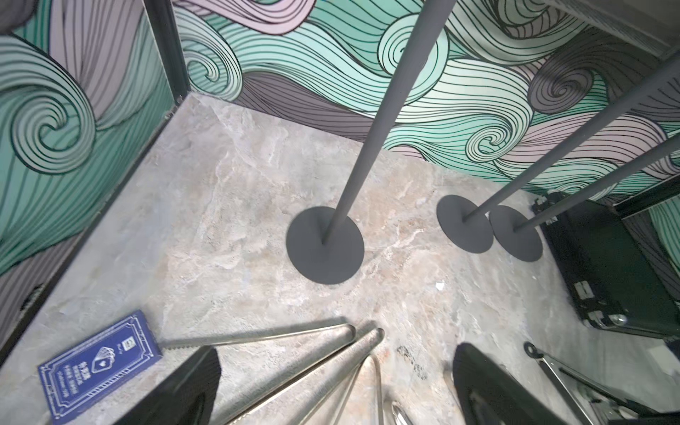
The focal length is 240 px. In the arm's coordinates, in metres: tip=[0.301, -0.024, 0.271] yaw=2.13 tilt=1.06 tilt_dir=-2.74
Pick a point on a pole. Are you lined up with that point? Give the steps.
Pole: pixel (402, 84)
Going straight down, the gripper lands at: (282, 372)
Gap right in the image ~ 0.055 m
Gap up in the image ~ 0.184 m
Image right, in the arm's axes = (cos(yaw), sin(yaw)) = (cos(2.13), sin(2.13)) = (-0.531, 0.848)
Image up, in the arm's axes = (-sin(yaw), cos(yaw)) = (-0.848, -0.531)
Move = gap right * image right + gap up * image up = 0.055 * (-0.531, 0.848) + 0.184 * (-0.848, -0.531) = (-0.185, -0.051) m
New position = tip + move = (0.301, -0.024) + (-0.185, -0.051) = (0.116, -0.075) m
Distance to move = sqrt((-0.185)**2 + (-0.051)**2) = 0.192 m
Lined up (within 0.02 m)? 0.192 >= 0.02, so no
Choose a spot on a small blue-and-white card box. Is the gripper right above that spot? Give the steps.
Small blue-and-white card box: pixel (93, 368)
Going straight down, the gripper lands at: (282, 372)
Gap right in the image ~ -0.208 m
Gap up in the image ~ 0.003 m
Image right, in the arm's axes = (cos(yaw), sin(yaw)) = (cos(2.13), sin(2.13)) = (-0.531, 0.848)
Image up, in the arm's axes = (-sin(yaw), cos(yaw)) = (-0.848, -0.531)
Move = gap right * image right + gap up * image up = -0.208 * (-0.531, 0.848) + 0.003 * (-0.848, -0.531) = (0.108, -0.178) m
New position = tip + move = (0.301, -0.024) + (0.108, -0.178) = (0.409, -0.202) m
Distance to move = sqrt(0.108**2 + (-0.178)**2) = 0.208 m
Lined up (within 0.02 m)? 0.208 >= 0.02, so no
